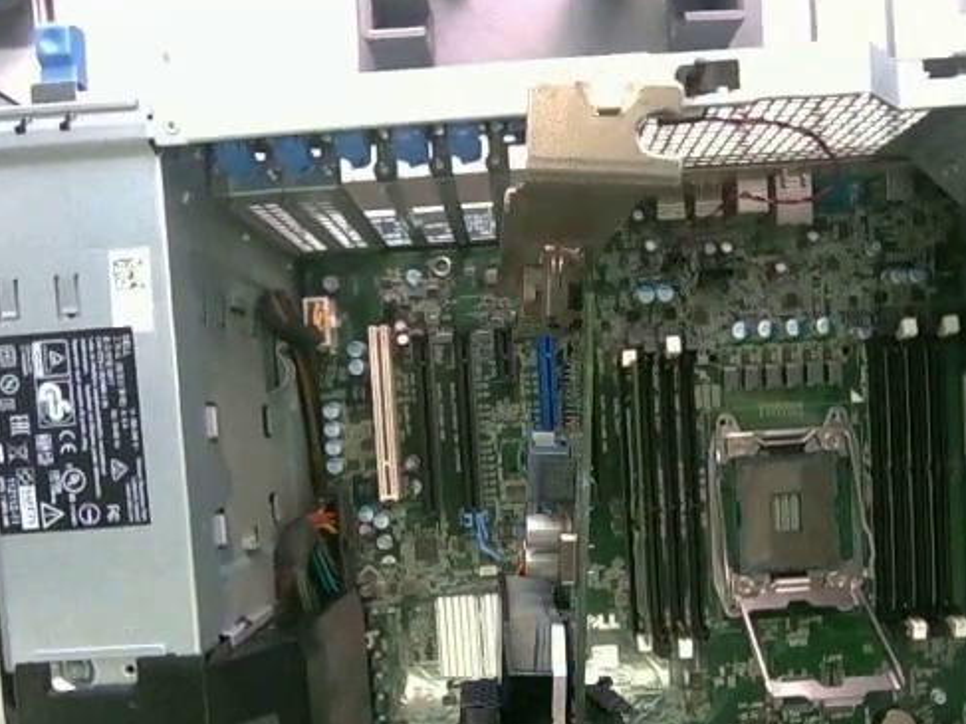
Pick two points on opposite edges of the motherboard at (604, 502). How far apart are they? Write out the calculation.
True size ≈ 31.2 cm
Edge pixels: (335, 519), (960, 480)
Size in the image = √((960 − 335)² + (519 − 480)²) = 626 px
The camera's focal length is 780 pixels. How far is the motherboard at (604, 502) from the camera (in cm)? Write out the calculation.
Depth = focal length × true size ÷ size in the image = 780 × 31.2 ÷ 626 = 38.9 cm
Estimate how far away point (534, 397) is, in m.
0.39
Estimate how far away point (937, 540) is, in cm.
38.9
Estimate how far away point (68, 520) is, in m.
0.25
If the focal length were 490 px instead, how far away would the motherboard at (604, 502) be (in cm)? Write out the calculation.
Depth = focal length × true size ÷ size in the image = 490 × 31.2 ÷ 626 = 24.4 cm
